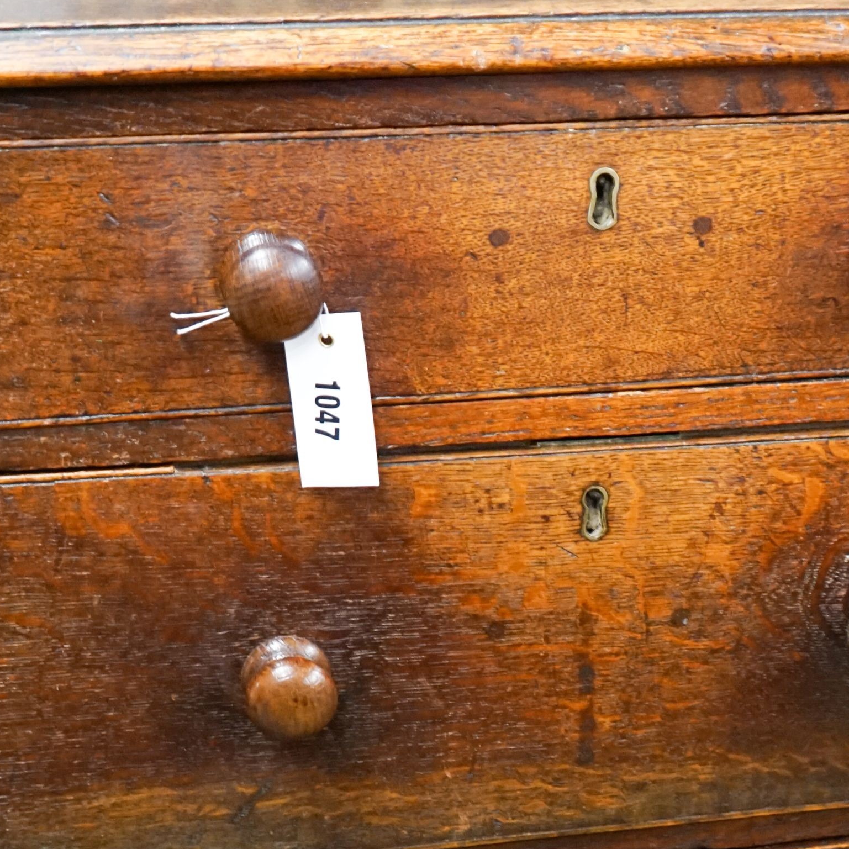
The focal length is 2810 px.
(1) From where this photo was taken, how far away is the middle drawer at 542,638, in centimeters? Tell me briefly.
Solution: The middle drawer at 542,638 sits 118.0 centimeters from the camera.
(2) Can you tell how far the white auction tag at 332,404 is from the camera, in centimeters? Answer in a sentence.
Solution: The distance from the camera to the white auction tag at 332,404 is 111.6 centimeters.
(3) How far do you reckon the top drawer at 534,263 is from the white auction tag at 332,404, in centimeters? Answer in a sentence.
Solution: In the real scene, the top drawer at 534,263 and the white auction tag at 332,404 are separated by 9.8 centimeters, point to point.
